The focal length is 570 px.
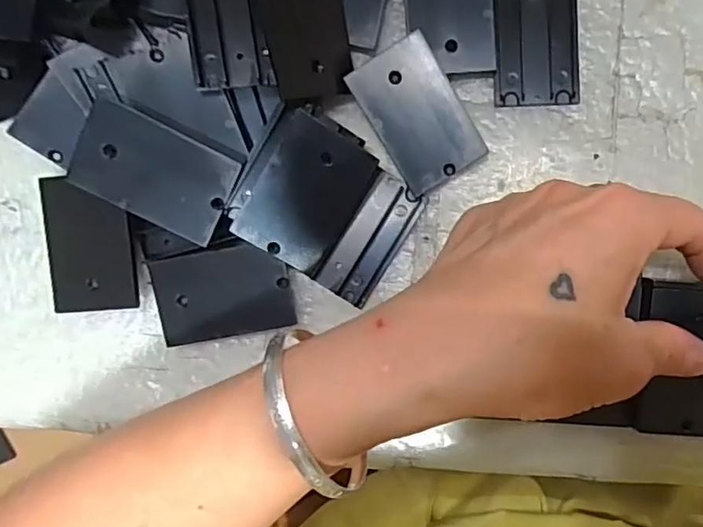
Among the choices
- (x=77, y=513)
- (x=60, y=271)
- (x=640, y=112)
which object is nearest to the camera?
(x=77, y=513)

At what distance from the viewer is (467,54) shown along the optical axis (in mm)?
240

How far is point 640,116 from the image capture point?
23.1 cm

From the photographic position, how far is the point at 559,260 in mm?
159

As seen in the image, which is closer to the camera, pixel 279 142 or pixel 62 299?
pixel 279 142

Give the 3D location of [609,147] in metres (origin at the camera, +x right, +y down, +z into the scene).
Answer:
(0.111, -0.049, 0.232)

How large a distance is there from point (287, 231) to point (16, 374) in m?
0.132

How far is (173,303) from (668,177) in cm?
21.5

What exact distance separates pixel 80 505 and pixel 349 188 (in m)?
0.143

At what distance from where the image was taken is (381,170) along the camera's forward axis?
247 millimetres

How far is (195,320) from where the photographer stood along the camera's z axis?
254mm

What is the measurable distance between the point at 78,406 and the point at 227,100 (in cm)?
14.4

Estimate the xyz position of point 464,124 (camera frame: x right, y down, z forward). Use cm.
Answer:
(4.8, -5.6, 23.5)

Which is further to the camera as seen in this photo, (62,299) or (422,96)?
(62,299)

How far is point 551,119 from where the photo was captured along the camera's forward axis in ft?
0.779

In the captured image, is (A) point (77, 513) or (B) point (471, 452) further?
(B) point (471, 452)

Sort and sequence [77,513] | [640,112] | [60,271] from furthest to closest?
1. [60,271]
2. [640,112]
3. [77,513]

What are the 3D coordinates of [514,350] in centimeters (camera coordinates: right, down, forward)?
(4.5, 2.4, 15.0)

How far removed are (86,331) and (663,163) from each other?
0.256m

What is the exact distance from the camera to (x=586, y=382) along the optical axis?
0.155 metres

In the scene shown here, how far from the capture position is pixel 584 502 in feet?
0.964

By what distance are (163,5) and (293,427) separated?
6.76 inches

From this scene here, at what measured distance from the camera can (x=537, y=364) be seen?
0.150m
